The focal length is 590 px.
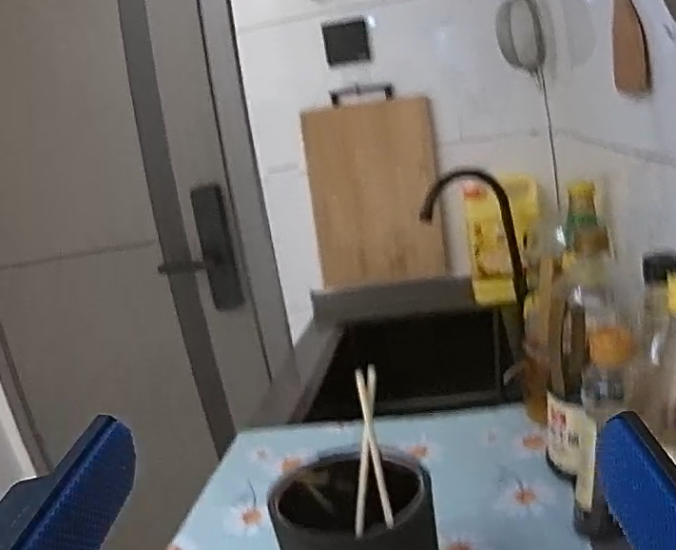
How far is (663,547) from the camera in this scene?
77 mm

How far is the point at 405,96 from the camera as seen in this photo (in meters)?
1.100

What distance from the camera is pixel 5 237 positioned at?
1367 millimetres

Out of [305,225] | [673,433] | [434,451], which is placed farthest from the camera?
[305,225]

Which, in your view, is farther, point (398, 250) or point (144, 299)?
point (144, 299)

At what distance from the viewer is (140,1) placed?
45.02 inches

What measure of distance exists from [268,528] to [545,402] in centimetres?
34.0

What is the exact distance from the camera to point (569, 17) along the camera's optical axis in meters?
0.739

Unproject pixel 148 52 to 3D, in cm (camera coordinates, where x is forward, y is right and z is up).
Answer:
(117.3, -41.7, 48.1)

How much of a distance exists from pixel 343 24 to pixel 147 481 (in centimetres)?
126.6

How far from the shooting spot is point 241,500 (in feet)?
2.052

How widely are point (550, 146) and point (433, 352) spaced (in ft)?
1.530

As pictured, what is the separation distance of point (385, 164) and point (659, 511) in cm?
107.5

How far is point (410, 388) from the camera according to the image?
1158 millimetres

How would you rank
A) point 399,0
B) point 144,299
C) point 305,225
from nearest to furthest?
point 399,0
point 305,225
point 144,299

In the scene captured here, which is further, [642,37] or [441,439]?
[441,439]

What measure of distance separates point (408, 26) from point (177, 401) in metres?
1.017

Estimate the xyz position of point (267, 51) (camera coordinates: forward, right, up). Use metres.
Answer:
(1.120, -0.144, 0.447)

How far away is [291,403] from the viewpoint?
855mm

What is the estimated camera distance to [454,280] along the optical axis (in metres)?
1.169

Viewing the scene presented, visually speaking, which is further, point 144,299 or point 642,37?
point 144,299

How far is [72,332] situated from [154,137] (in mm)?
561

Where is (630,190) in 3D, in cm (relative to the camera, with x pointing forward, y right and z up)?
(61.6, 33.9, 9.6)
